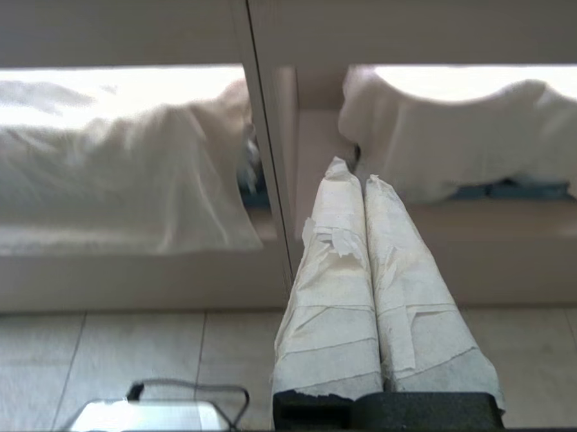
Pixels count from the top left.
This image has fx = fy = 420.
1. Give me the range from the camera to the spot at (215, 204).
77.0 centimeters.
2. How far does the spot at (571, 387) lie from the point of view of this shot?
96.2 centimeters.
3. How far does the spot at (513, 102) lie from the point of view of this shot?
63.1 centimeters.
4. For the log: distance between the spot at (178, 246) and the spot at (215, 204)?
11.7 centimeters.
5. Can you tell me which is farther away, the spot at (48, 320) or the spot at (178, 246)?
The spot at (48, 320).
6. Depth to the spot at (24, 396), please.
108.5 centimeters.
7. I want to know how far the spot at (42, 279) is from the camera.
97.7 centimeters.
8. What's the distance between the spot at (513, 102) and the spot at (24, 396)?
126.7 centimeters.
